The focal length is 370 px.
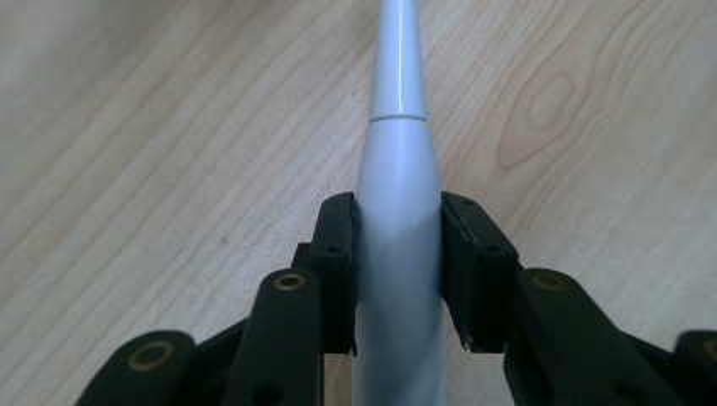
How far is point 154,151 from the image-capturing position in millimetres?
131

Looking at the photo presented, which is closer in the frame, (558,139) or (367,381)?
(367,381)

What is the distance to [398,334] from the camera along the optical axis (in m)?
0.09

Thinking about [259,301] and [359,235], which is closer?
[259,301]

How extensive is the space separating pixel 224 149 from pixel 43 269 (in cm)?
7.4

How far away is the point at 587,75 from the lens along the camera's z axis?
0.14 metres

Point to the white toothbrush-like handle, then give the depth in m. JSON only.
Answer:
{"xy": [398, 210], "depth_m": 0.091}

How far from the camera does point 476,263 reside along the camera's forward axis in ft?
0.24

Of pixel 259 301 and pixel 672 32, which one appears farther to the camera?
pixel 672 32

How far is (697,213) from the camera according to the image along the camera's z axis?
131mm

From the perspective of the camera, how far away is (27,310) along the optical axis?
12.5 centimetres

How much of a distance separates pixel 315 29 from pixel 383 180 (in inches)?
3.05

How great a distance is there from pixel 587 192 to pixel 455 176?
4.8 centimetres

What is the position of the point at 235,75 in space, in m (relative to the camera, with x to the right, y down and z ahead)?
(-0.045, -0.047, 0.135)

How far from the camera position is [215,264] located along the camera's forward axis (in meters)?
0.13

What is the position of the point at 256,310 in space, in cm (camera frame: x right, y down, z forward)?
(-1.8, 1.9, 6.4)

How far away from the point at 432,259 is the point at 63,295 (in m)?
0.13

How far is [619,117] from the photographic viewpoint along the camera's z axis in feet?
0.44
